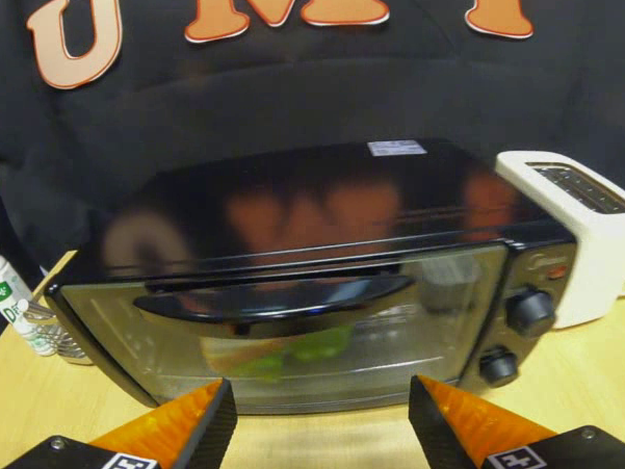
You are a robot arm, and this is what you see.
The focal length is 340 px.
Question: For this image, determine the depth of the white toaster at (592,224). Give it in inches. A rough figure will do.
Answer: Approx. 9 inches.

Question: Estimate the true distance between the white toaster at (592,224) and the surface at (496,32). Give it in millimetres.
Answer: Approx. 462 millimetres.

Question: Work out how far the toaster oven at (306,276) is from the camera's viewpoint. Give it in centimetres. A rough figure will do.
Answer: Approx. 14 centimetres.

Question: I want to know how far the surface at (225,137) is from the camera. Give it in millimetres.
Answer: Approx. 556 millimetres.

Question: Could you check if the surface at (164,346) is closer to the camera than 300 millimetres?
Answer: Yep.

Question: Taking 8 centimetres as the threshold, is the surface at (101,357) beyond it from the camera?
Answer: Yep.

